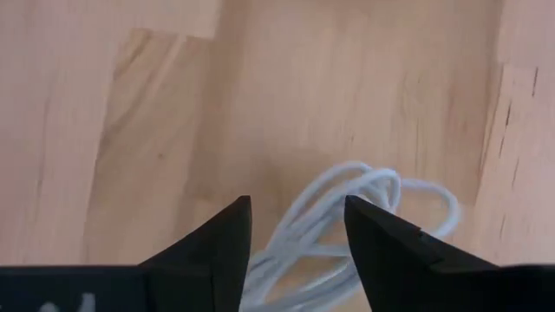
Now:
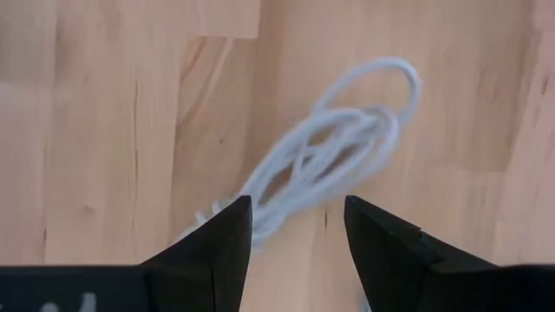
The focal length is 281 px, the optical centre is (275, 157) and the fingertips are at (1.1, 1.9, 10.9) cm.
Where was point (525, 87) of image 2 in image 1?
[491, 119]
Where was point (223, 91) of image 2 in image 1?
[168, 95]
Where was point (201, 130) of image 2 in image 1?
[136, 140]
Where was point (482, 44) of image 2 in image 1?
[451, 72]
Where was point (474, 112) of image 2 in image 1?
[444, 140]
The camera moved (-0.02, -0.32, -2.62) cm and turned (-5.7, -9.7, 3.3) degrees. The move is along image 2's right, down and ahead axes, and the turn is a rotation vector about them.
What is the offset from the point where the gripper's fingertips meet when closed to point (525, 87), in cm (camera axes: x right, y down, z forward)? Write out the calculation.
In image 1: (491, 119)
Lens distortion: small
Without the rotation = (491, 119) rotated by (5.7, 9.7, -3.3) degrees = (582, 64)
Disparity in x = 582 - 525 = 57 px
Pixels from centre = 582 - 275 = 307 px
Depth = (focal length * move right - pixels from centre * move ahead) / disparity = (281 * (-0.02) - 307 * (-2.62)) / 57 = (-5.62 - (-804.34)) / 57 = 798.72 / 57 = 14.0 cm
Right of the camera = (x - centre x) * depth / focal length = (525 - 275) * 14.0 / 281 = 12.5 cm
Down from the camera = (y - centre y) * depth / focal length = (87 - 157) * 14.0 / 281 = -3.5 cm
Offset = (right, down, depth) - fingertips = (12.5, -3.5, 14.0) - (1.1, 1.9, 10.9) = (11.4, -5.4, 3.1) cm
Between the fingers? no
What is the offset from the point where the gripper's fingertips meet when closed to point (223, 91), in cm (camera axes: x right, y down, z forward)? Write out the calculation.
In image 1: (168, 95)
Lens distortion: small
Without the rotation = (168, 95) rotated by (5.7, 9.7, -3.3) degrees = (214, 74)
Disparity in y = 74 - 91 = -17 px
Pixels from centre = 74 - 157 = -83 px
Depth = (focal length * move down - pixels from centre * move ahead) / disparity = (281 * (-0.32) - (-83) * (-2.62)) / (-17) = (-89.92 - 217.46) / (-17) = -307.38 / (-17) = 18.1 cm
Right of the camera = (x - centre x) * depth / focal length = (223 - 275) * 18.1 / 281 = -3.3 cm
Down from the camera = (y - centre y) * depth / focal length = (91 - 157) * 18.1 / 281 = -4.3 cm
Offset = (right, down, depth) - fingertips = (-3.3, -4.3, 18.1) - (1.1, 1.9, 10.9) = (-4.4, -6.2, 7.2) cm
Between the fingers? no
